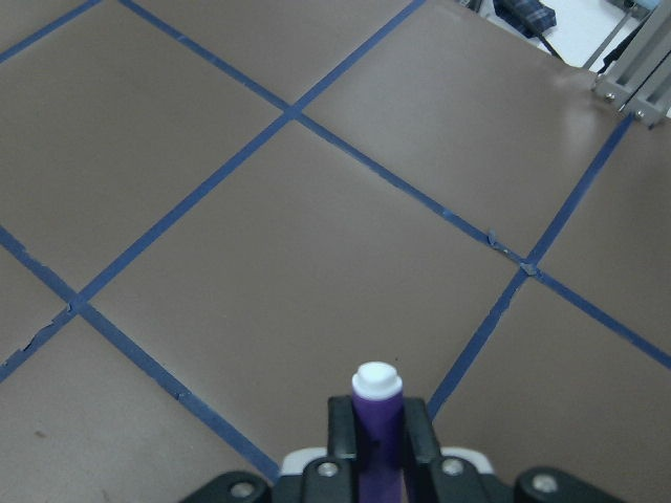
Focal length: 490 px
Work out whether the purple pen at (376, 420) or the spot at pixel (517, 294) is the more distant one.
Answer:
spot at pixel (517, 294)
